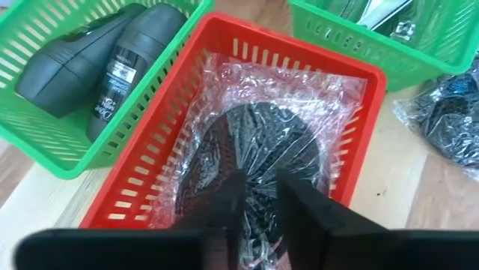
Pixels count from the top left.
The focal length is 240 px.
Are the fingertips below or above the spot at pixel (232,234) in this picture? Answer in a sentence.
In the picture, the fingertips are above the spot at pixel (232,234).
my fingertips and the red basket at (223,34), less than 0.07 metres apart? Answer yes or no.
No
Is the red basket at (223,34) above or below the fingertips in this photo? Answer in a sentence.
In the photo, the red basket at (223,34) is above the fingertips.
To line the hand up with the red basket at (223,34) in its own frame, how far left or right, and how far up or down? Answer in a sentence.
It's 0.022 metres left and 0.064 metres up in the gripper's frame.
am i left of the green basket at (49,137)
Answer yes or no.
No
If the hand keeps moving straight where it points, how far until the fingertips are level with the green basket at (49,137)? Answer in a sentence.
I'd say 0.045 metres.
